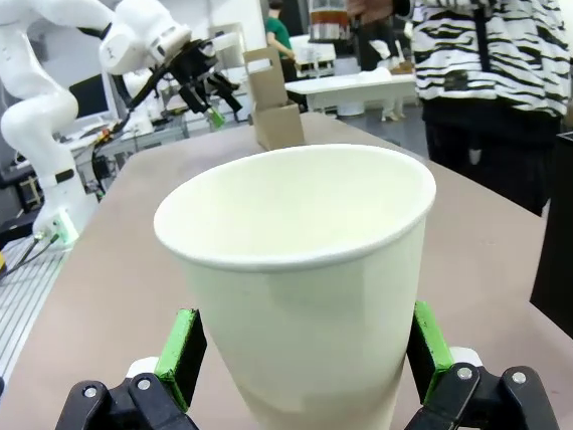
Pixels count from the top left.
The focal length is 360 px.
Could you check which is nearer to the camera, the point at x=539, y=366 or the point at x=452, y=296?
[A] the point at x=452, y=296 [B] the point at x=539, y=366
B
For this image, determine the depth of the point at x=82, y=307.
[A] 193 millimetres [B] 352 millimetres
B
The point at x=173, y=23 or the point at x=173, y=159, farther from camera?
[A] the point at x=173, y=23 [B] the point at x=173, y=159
B
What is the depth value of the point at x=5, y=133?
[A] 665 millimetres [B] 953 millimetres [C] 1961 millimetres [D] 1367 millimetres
A
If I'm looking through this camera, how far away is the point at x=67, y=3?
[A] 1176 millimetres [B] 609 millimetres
B
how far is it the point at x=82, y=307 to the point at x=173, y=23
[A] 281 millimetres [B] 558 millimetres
B
